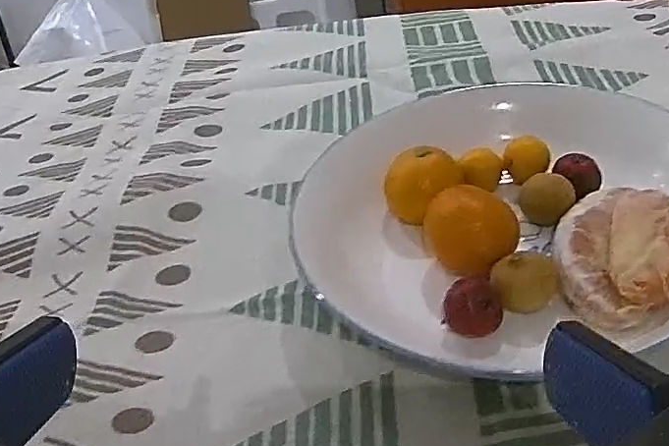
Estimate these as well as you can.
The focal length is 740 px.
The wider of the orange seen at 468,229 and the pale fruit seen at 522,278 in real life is the orange.
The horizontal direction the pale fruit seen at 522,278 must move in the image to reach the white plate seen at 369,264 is left.
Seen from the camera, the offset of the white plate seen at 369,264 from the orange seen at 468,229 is 3.9 cm to the left, 1.9 cm down and 2.7 cm forward.
